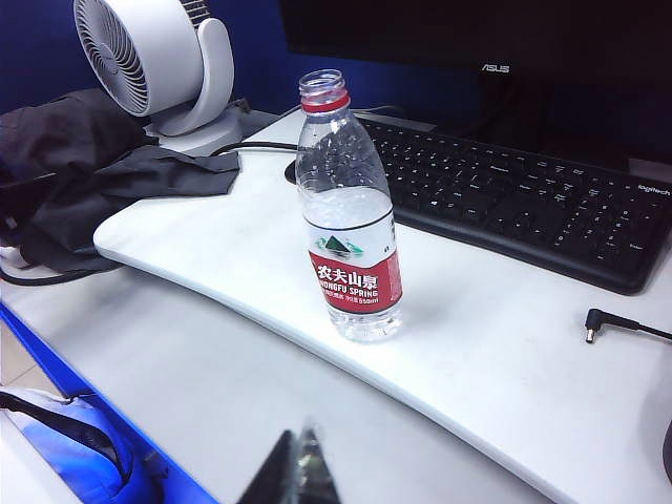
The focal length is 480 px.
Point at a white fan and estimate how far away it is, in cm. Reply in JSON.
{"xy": [160, 55], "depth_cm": 70.3}
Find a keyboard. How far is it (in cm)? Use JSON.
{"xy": [586, 223], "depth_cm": 47.1}
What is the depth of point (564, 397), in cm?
35.6
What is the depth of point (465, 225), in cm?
50.8
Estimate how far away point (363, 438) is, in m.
0.389
